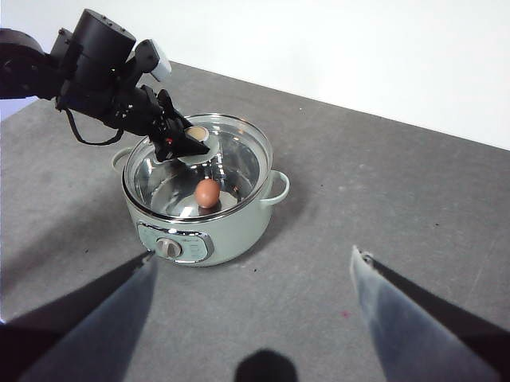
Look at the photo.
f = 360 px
The off-center distance of the pot at (x=192, y=235) from the gripper centerline is 9.8 cm to the left.
In the pointing direction, the distance still to close between the jaws and the pot at (x=192, y=235) is 34.0 cm.
